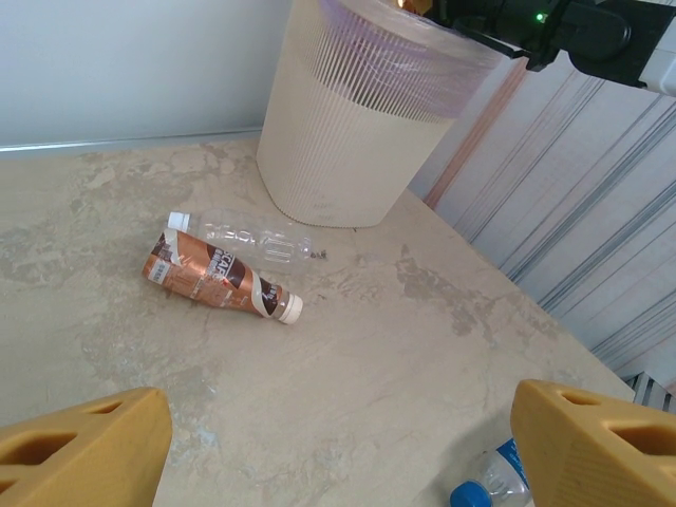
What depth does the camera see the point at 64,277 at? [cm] Estimated at 40 centimetres.
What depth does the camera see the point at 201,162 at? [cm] Estimated at 61 centimetres.
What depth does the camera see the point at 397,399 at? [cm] Estimated at 45 centimetres.
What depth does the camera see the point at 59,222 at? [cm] Estimated at 44 centimetres.
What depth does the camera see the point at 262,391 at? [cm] Estimated at 39 centimetres.
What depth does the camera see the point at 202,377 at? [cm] Estimated at 38 centimetres.
